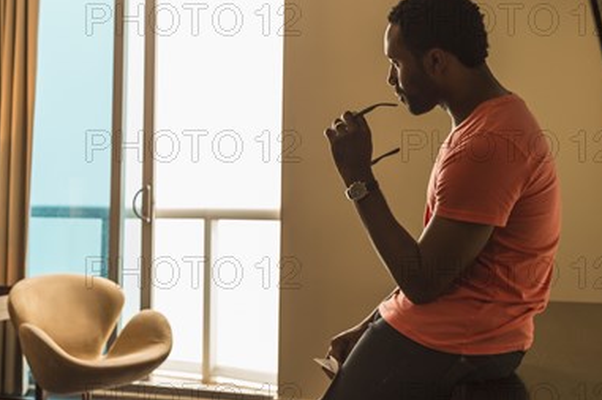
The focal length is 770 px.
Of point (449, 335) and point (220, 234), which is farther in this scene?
point (220, 234)

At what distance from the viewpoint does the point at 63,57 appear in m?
4.62

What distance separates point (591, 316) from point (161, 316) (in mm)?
1934

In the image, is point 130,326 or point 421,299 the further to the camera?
point 130,326

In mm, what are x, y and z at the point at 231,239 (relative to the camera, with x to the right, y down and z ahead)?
(-431, 244, 4774)

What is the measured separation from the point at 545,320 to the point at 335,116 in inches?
65.6

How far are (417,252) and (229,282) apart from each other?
349 cm

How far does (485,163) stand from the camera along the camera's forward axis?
133 cm

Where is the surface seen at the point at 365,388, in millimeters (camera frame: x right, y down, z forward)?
(114, 335, 1399)

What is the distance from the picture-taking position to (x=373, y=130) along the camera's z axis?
3.99 m

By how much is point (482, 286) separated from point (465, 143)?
0.85 ft

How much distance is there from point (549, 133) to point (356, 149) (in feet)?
8.38

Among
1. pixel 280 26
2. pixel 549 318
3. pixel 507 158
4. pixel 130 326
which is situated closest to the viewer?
pixel 507 158

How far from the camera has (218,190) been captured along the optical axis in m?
4.77

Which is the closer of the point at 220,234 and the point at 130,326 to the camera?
the point at 130,326

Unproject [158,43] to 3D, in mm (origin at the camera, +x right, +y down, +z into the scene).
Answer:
(-859, -946, 4613)

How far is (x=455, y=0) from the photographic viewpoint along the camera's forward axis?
149cm

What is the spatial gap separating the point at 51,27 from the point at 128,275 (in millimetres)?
1593

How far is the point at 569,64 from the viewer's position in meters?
3.82

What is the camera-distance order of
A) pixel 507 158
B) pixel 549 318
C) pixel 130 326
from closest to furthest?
pixel 507 158, pixel 549 318, pixel 130 326

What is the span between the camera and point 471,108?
58.6 inches

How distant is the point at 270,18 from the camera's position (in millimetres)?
4571

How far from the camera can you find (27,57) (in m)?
4.52
